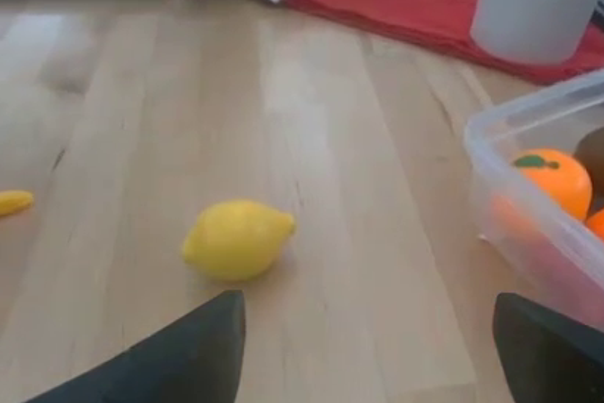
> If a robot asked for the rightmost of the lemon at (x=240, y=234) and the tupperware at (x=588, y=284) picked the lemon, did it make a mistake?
Yes.
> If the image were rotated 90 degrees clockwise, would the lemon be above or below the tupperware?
Above.
